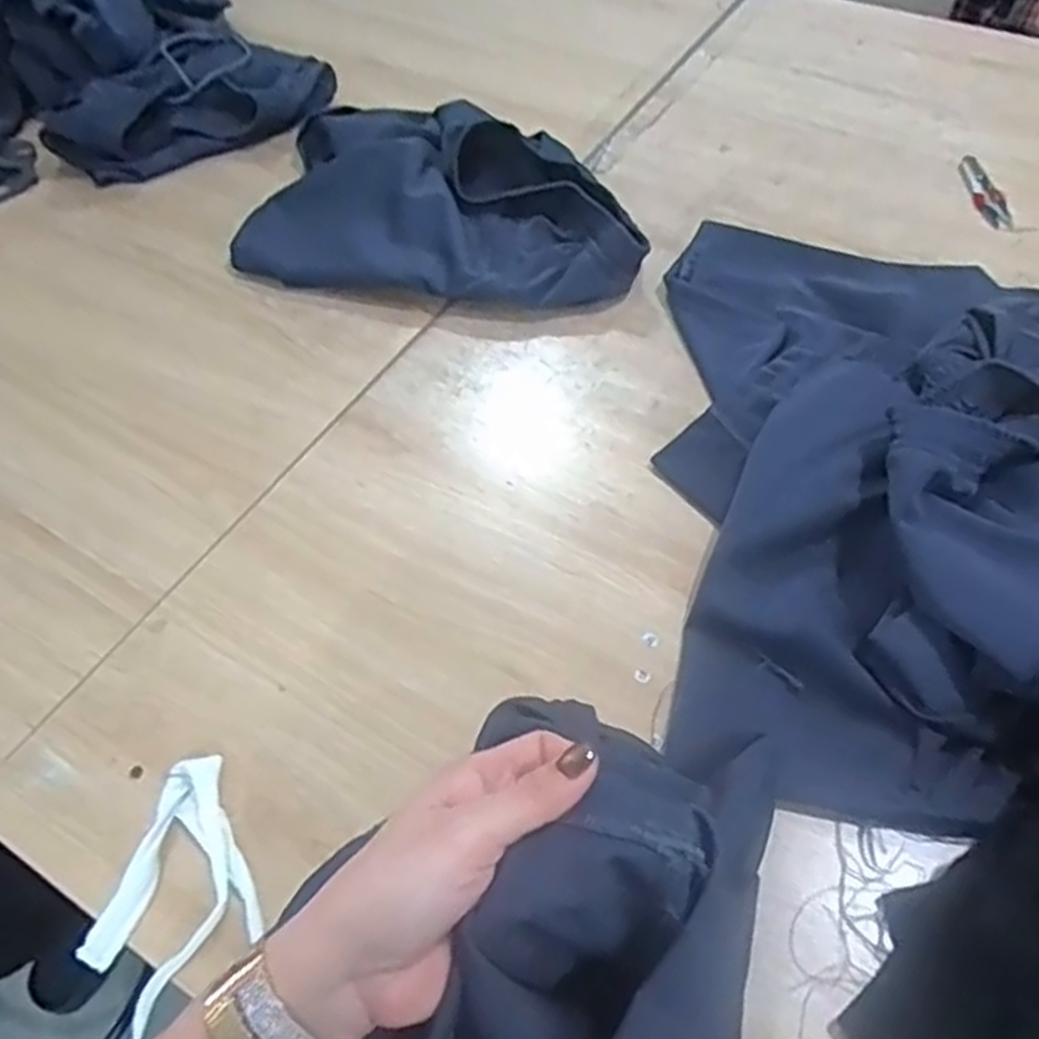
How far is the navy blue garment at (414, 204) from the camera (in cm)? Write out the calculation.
Edge pixels: (253, 211), (649, 248)
Physical span ≈ 37.8 cm
Apparent span = √((649 − 253)² + (248 − 211)²) = 398 px
Focal length ≈ 870 px
Distance from the camera = focal length × physical span / apparent span = 870 × 37.8 / 398 = 82.6 cm
